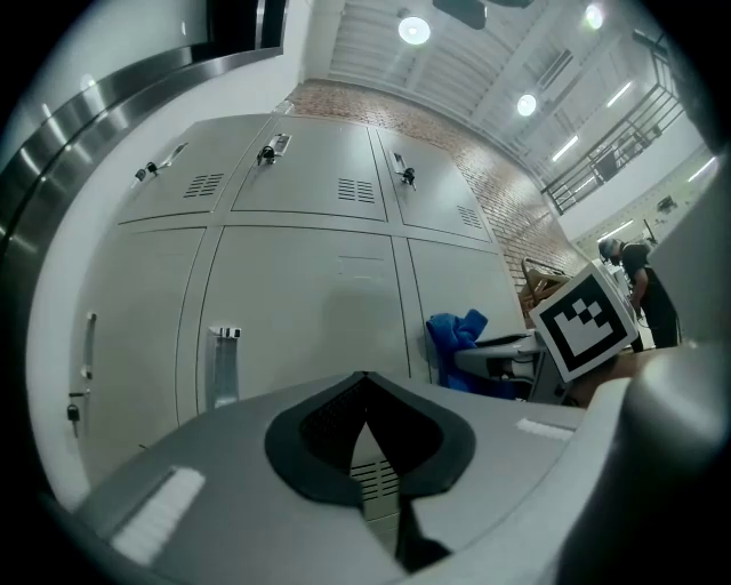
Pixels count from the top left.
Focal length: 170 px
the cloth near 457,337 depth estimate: 20 cm
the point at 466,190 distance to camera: 43 cm
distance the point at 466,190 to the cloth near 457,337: 47 cm
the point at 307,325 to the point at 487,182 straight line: 269 cm
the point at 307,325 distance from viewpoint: 20 cm
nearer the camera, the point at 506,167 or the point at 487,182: the point at 487,182
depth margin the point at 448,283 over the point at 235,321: 10 cm
